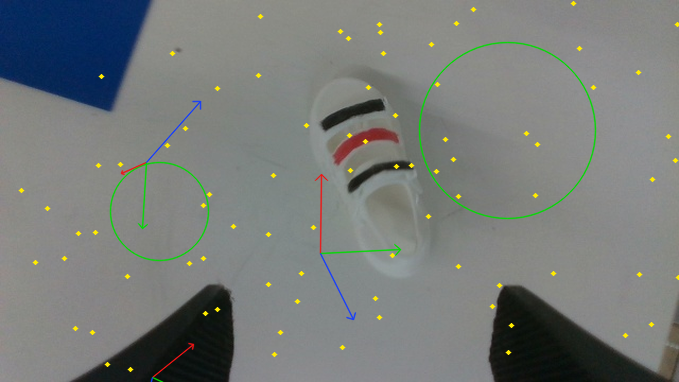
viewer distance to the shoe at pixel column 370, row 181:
271 millimetres.
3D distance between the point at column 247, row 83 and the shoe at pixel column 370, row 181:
120 millimetres.
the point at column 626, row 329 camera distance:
321 millimetres.
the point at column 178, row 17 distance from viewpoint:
330 millimetres.
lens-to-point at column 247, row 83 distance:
328 millimetres.
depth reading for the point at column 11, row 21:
326 millimetres.
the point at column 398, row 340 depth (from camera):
320 millimetres.
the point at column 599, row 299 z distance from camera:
322 millimetres.
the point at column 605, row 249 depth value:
324 millimetres.
